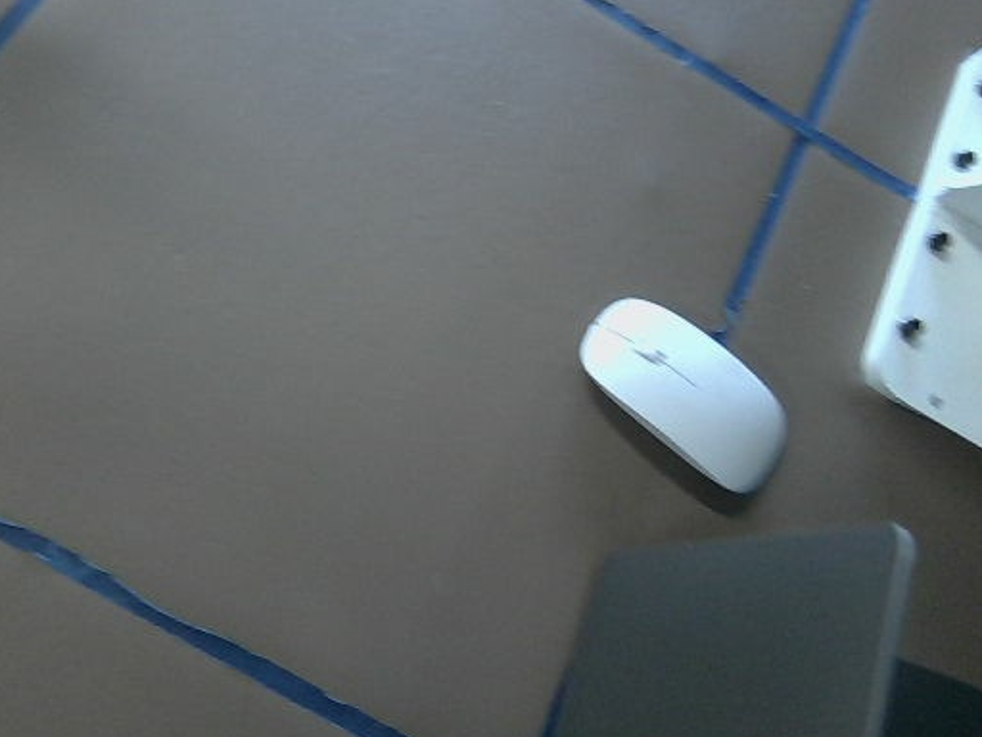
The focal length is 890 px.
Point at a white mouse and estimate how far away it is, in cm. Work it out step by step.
Pixel: (656, 365)
Edge pixels: (599, 317), (776, 462)
Apparent size = √((776 - 599)² + (462 - 317)²) = 229 px
Physical size ≈ 11.2 cm
Depth = focal length × physical size / apparent size = 890 × 11.2 / 229 = 43.5 cm
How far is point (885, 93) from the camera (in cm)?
53.6
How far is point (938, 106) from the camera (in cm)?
54.1
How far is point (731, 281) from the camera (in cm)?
47.9
